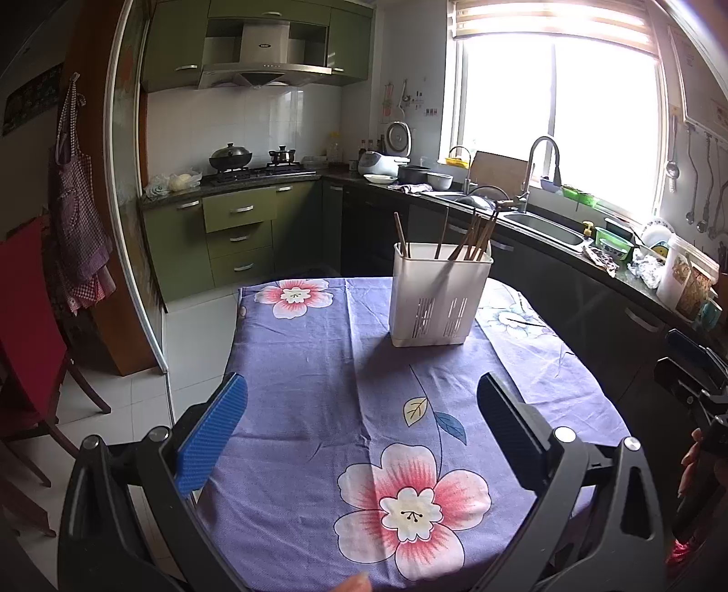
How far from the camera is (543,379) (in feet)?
1.283

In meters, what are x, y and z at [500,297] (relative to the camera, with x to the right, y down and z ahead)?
(0.340, -0.003, 0.625)

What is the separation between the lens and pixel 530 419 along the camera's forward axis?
0.073 meters

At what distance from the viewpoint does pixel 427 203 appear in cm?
121.2

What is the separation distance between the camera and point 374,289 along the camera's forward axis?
62.3 centimetres

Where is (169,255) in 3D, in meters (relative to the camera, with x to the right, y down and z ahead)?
(-1.266, -0.284, 1.512)

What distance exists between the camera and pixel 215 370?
1.313 metres

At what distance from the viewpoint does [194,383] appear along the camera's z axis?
1.216 metres

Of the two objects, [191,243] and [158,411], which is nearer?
[158,411]

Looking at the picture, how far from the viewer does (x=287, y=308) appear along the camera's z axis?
54.4cm

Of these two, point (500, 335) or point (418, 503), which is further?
point (500, 335)

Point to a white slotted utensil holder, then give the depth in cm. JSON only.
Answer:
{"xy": [439, 296], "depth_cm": 40.9}

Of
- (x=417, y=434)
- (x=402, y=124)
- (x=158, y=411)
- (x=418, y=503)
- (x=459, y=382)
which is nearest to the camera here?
(x=418, y=503)

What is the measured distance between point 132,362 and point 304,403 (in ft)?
4.729

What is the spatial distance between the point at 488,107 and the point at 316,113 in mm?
1529

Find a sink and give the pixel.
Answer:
(544, 230)

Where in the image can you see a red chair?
(27,328)

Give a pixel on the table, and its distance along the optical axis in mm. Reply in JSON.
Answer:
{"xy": [319, 364], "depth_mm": 415}

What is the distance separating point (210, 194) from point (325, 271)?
1096mm

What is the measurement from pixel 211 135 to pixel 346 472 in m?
2.398

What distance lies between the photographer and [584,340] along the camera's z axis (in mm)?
746
